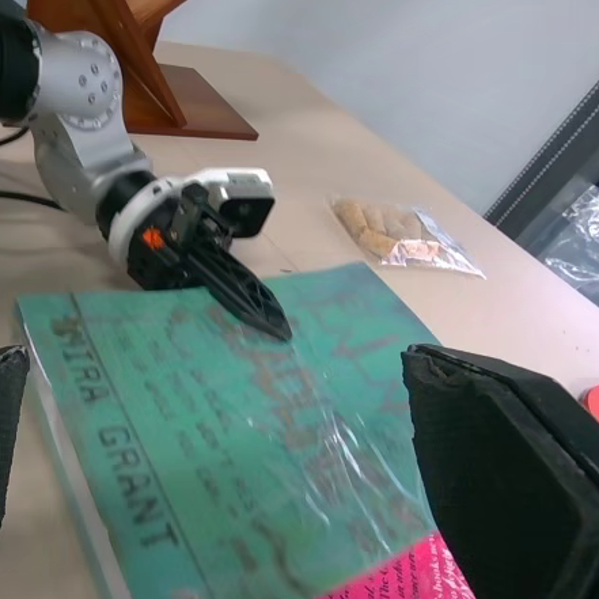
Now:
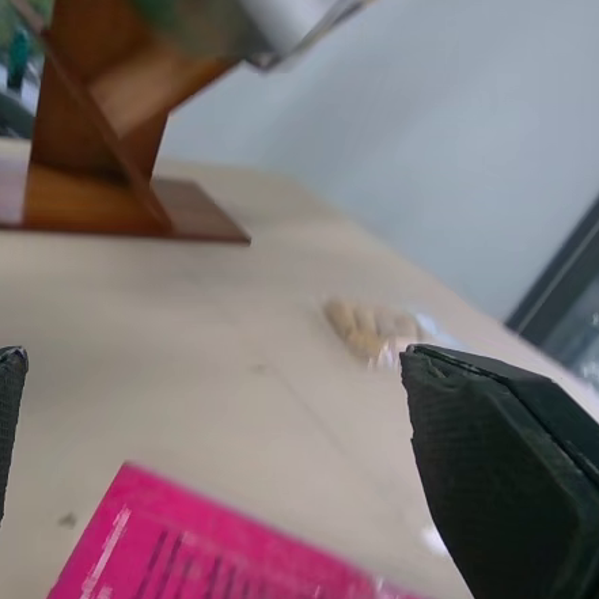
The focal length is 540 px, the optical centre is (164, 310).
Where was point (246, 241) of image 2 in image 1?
[253, 137]
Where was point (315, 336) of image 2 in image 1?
[329, 236]
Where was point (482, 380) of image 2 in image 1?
on the gripper
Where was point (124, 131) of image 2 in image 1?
[139, 15]
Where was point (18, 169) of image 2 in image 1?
hidden
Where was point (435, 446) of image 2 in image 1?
on the gripper
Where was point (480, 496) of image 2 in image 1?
on the gripper
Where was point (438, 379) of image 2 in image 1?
on the gripper
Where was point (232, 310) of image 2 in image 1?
hidden
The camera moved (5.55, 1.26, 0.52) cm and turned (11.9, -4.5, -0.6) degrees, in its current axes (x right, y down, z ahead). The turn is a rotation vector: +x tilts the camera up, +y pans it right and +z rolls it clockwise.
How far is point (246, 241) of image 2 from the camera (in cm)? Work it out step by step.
In image 1: (253, 137)
Lens distortion: small
With the camera's turn undone = (253, 137) rotated by (-11.9, 4.5, 0.6) degrees = (294, 254)
Disparity in x = 294 - 246 = 48 px
Pixels from centre = 294 - 164 = 130 px
Depth = (focal length * move right - pixels from centre * move ahead) / disparity = (540 * 5.55 - 130 * 0.52) / 48 = (2997 - 67.6) / 48 = 2929.4 / 48 = 61.0 cm
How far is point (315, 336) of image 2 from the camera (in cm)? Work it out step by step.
In image 1: (329, 236)
Lens distortion: small
With the camera's turn undone = (329, 236) rotated by (-11.9, 4.5, 0.6) degrees = (376, 350)
Disparity in x = 376 - 315 = 61 px
Pixels from centre = 376 - 164 = 212 px
Depth = (focal length * move right - pixels from centre * move ahead) / disparity = (540 * 5.55 - 212 * 0.52) / 61 = (2997 - 110.24) / 61 = 2886.76 / 61 = 47.3 cm
